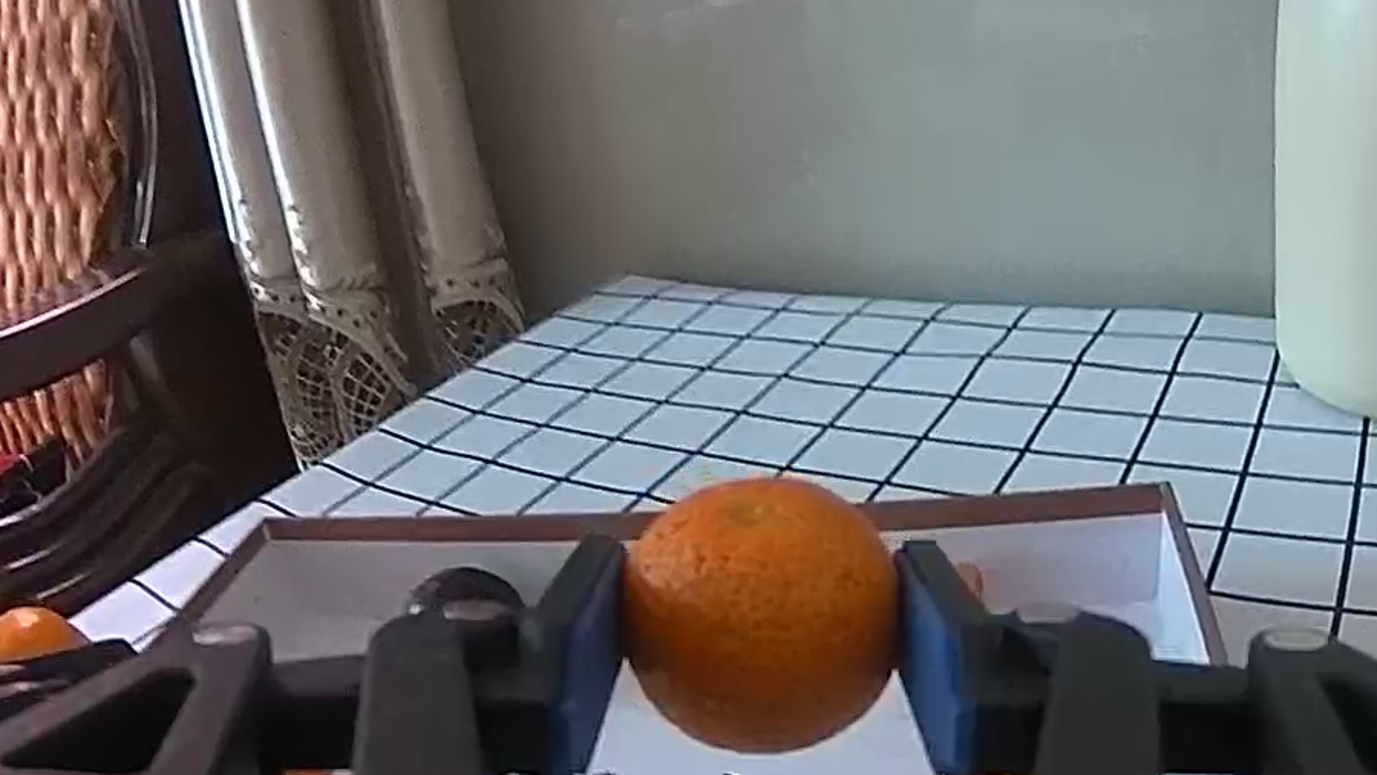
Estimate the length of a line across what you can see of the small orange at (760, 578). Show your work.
Real span ≈ 3.3 cm
Edge pixels: (760, 478), (760, 751)
Span in the image = 751 - 478 = 273 px
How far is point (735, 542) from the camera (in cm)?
12.8
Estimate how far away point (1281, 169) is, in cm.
45.3
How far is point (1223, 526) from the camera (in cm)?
39.3
